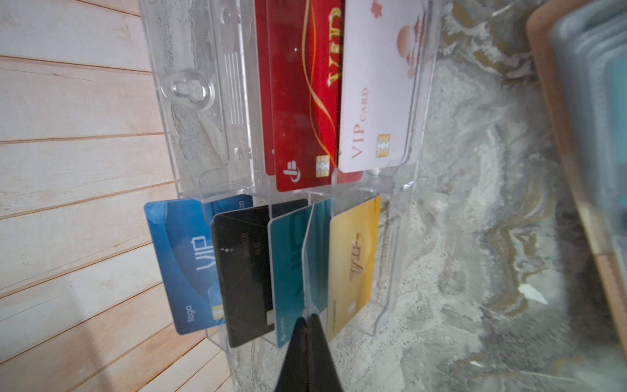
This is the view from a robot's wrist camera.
Move the end effector until it points at the blue-grey credit card near (177, 219) — how far in each direction, sideways and vertical (millimetres)?
70 millimetres to the left, 25 millimetres up.
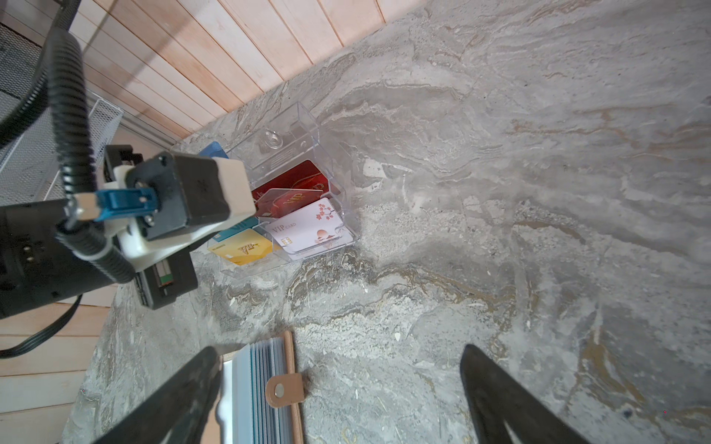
Move the end effector until it points at the red credit card near (304, 178) — how far in each direction, sideways and vertical (millimetres)?
30 millimetres to the left, 11 millimetres up.
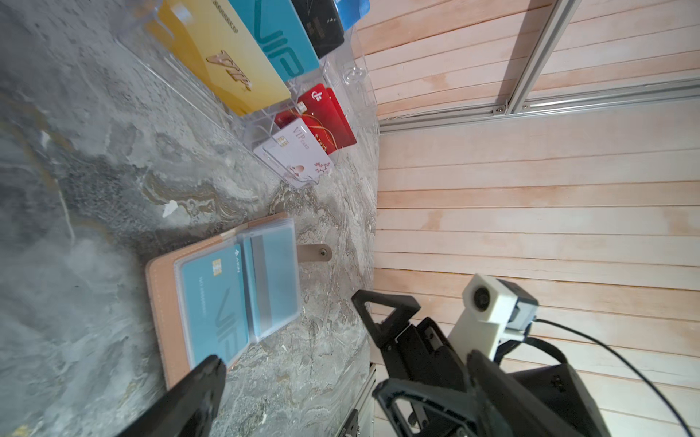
Move the end effector until it points at the red credit card near (319, 103) — how far in each direction, sideways and vertical (millimetres)?
19 millimetres to the left, 79 millimetres up.
